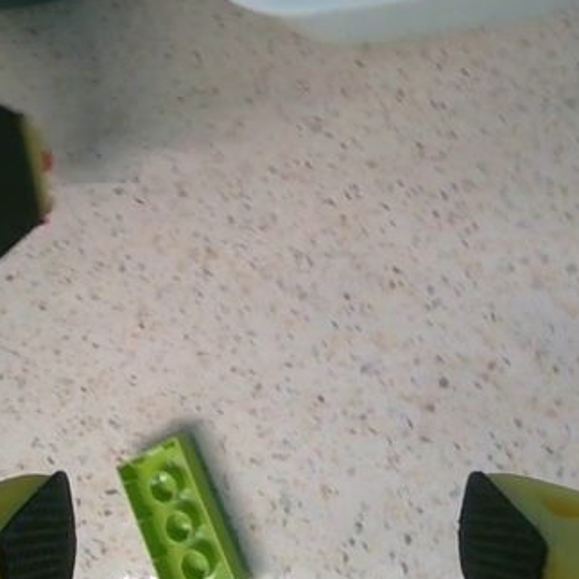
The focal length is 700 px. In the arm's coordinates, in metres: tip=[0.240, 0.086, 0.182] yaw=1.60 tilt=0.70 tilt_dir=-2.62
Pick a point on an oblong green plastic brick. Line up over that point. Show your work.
Oblong green plastic brick: at (181, 522)
Where the gripper would land: (443, 408)
Offset right in the image: about -0.102 m
Offset up in the image: about -0.046 m
Image right, in the arm's axes = (cos(yaw), sin(yaw)) = (cos(1.60), sin(1.60)) = (-0.029, 1.000)
Image up, in the arm's axes = (-sin(yaw), cos(yaw)) = (-1.000, -0.029)
Move = offset right * image right + offset up * image up = -0.102 * (-0.029, 1.000) + (-0.046) * (-1.000, -0.029) = (0.049, -0.101) m
New position = tip + move = (0.240, 0.086) + (0.049, -0.101) = (0.289, -0.015) m
Distance to move = sqrt(0.049^2 + (-0.101)^2) = 0.112 m
Already lined up (within 0.02 m)? 0.112 >= 0.02, so no
